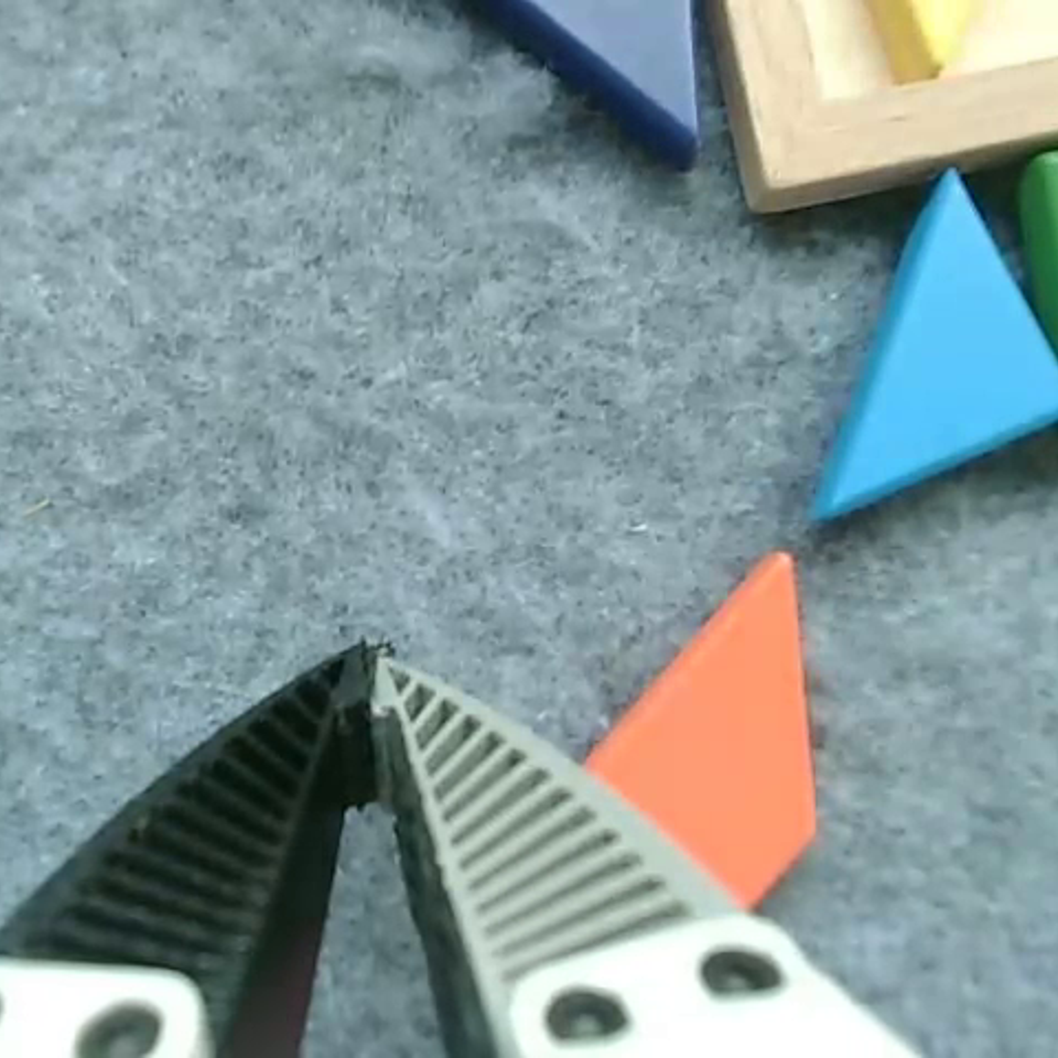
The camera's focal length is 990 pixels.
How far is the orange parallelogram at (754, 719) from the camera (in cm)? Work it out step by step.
Actual size ≈ 2.1 cm
Edge pixels: (679, 653), (814, 772)
Size in the image = √((814 − 679)² + (772 − 653)²) = 180 px
Distance from the camera = focal length × actual size / size in the image = 990 × 2.1 / 180 = 11.6 cm
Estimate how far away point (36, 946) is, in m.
0.08
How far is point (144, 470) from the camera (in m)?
0.14
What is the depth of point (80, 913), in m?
0.08
